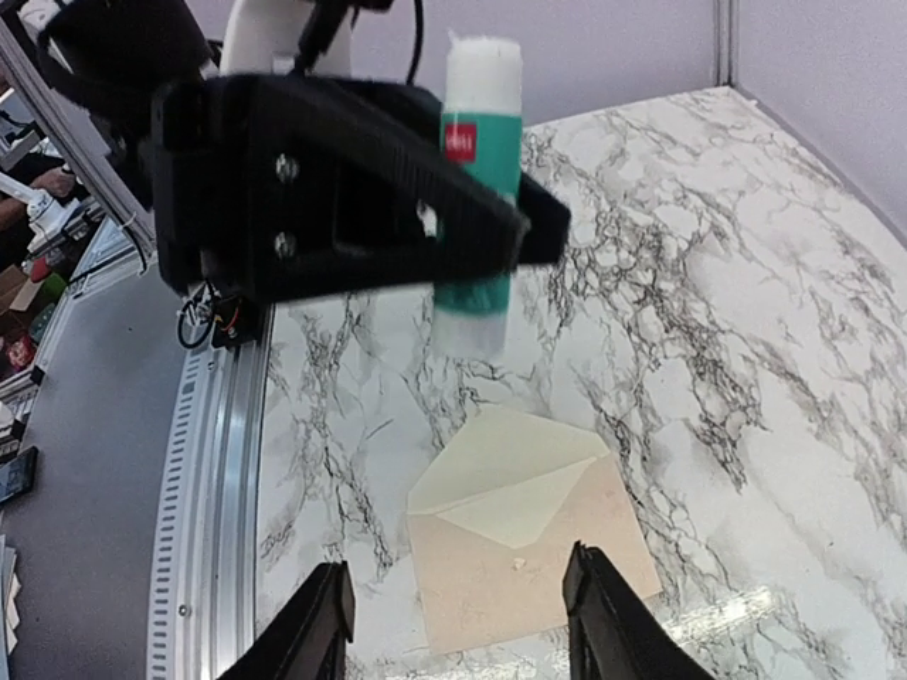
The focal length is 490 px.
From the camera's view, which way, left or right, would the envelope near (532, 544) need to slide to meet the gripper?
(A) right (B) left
B

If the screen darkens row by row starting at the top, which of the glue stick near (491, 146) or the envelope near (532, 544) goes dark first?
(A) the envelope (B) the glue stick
B

